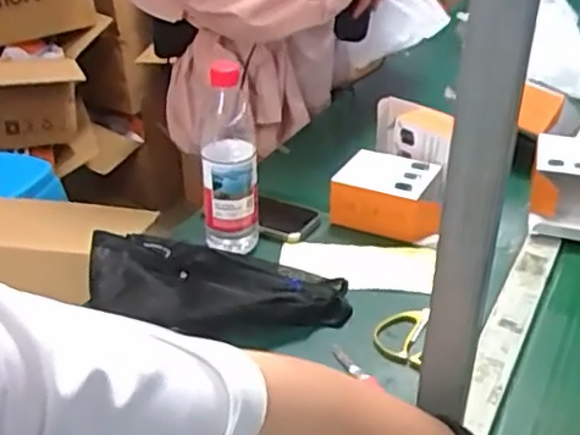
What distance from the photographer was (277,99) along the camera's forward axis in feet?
3.814

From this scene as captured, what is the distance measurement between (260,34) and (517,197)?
432mm

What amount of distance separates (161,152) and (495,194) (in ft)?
7.073

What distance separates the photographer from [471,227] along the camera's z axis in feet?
1.277

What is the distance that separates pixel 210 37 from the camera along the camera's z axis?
114.1 cm

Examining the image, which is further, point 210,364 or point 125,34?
point 125,34

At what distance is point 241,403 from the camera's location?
11.94 inches

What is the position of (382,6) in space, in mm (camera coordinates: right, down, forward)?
(146, -333, 1123)

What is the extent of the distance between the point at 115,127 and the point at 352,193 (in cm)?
173.5

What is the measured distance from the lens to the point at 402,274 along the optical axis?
0.848 m

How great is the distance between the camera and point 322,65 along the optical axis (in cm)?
125.0

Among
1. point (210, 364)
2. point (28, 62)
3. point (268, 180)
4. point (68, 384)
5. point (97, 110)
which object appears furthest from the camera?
point (97, 110)

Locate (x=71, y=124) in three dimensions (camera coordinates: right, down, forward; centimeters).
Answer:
(-65.9, -28.2, 210.9)

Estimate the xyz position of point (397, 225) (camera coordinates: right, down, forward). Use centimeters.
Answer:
(13.1, 1.0, 86.9)

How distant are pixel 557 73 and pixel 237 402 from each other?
1.080 meters

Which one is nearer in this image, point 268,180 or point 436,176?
point 436,176

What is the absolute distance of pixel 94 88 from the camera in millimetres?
2455

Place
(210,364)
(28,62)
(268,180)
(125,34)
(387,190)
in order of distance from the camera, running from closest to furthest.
1. (210,364)
2. (387,190)
3. (268,180)
4. (28,62)
5. (125,34)

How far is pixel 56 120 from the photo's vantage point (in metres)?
2.060

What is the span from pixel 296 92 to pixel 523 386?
2.229 ft

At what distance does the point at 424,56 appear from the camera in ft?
4.666

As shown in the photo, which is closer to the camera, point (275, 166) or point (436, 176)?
point (436, 176)

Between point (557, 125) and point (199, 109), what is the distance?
1.871ft
